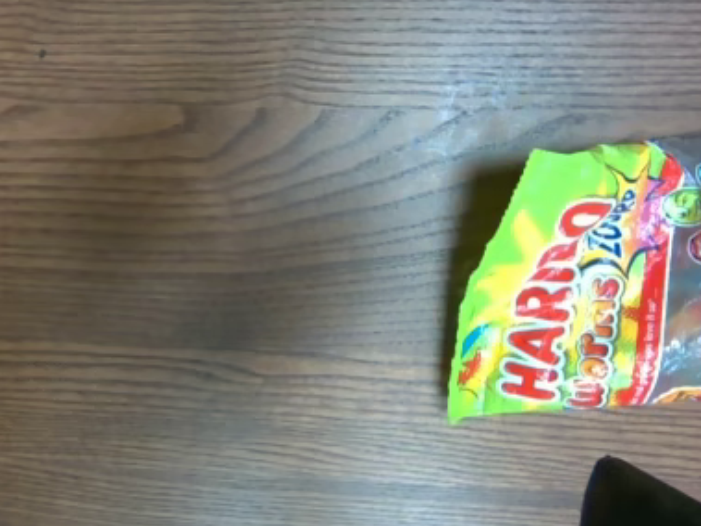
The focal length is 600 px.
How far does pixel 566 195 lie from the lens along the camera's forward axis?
0.846 feet

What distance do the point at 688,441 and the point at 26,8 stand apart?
391mm

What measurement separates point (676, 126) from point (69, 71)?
0.28 meters

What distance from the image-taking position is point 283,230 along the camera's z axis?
0.29 meters

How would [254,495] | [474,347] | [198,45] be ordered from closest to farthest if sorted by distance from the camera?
[198,45], [474,347], [254,495]

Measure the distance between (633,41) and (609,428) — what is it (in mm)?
186

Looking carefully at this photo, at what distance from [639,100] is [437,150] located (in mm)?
91

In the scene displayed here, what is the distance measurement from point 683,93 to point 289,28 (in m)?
0.18

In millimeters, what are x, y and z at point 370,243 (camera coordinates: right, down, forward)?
(9, -9, 299)

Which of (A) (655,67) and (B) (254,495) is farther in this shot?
(B) (254,495)

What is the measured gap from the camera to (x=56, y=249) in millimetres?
289

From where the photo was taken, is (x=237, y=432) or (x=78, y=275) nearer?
(x=78, y=275)

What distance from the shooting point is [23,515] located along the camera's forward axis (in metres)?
0.32

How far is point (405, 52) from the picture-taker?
284mm

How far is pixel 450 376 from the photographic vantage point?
301 millimetres

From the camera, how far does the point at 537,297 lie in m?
0.29

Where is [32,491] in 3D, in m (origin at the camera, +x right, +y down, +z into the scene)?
(-0.179, 0.130, 0.313)

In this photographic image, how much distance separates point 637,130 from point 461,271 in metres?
0.10

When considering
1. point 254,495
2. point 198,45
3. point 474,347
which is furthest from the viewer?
point 254,495

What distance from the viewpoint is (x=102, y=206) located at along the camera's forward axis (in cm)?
28.7

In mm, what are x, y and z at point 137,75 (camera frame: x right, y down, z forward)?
(-102, -90, 277)

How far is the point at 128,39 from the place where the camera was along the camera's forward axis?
274 millimetres

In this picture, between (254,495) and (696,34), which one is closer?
(696,34)
